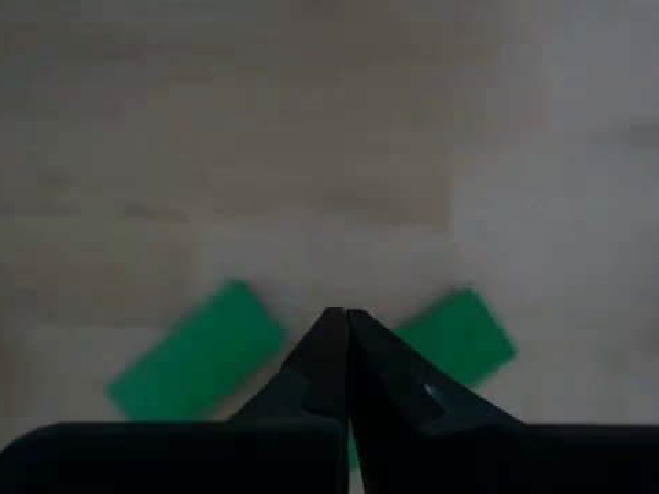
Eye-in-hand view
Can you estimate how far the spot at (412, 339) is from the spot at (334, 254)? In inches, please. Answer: approximately 1.7 inches
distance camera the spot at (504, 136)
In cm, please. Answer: approximately 18.5 centimeters
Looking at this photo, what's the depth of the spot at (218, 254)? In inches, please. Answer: approximately 7.0 inches
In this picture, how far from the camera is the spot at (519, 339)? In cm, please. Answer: approximately 17.1 centimeters
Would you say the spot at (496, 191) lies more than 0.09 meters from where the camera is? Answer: yes
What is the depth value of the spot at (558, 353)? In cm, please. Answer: approximately 17.0 centimeters
